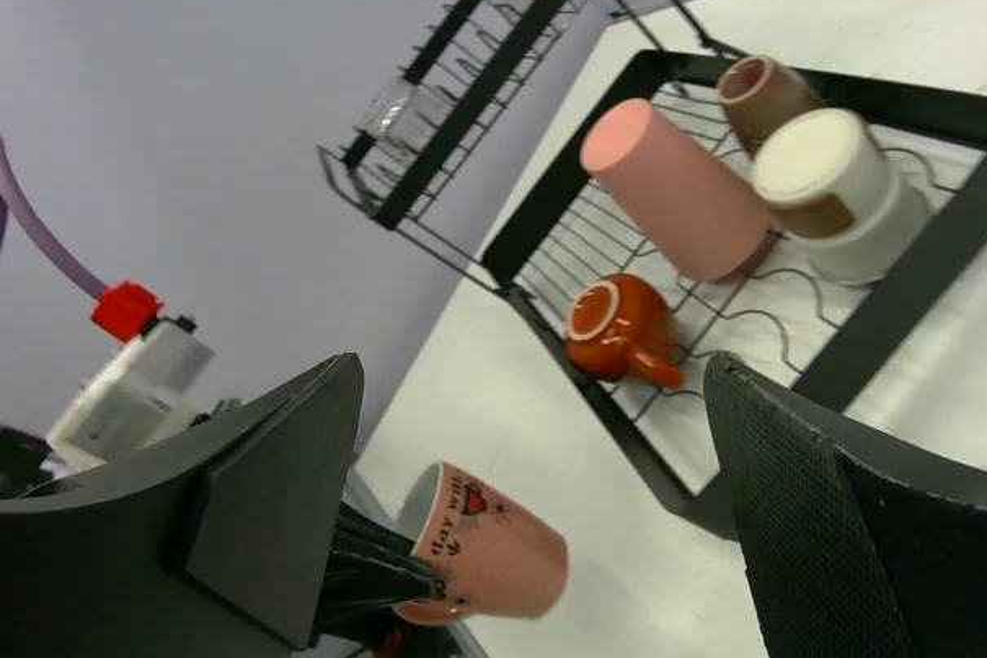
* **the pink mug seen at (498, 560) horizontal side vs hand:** Left.
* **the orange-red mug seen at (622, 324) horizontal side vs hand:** Right.
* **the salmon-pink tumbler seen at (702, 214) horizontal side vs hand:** Right.
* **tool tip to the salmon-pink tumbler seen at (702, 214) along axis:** 23.6 centimetres.
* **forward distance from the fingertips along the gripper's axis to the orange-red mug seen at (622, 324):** 18.1 centimetres.
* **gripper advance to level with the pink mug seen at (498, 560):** 1.3 centimetres.
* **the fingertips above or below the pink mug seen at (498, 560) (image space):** Above.
